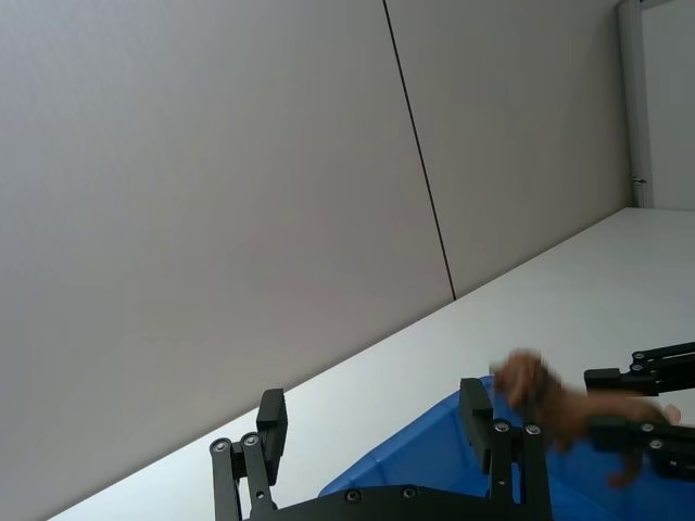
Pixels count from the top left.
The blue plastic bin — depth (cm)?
33.4

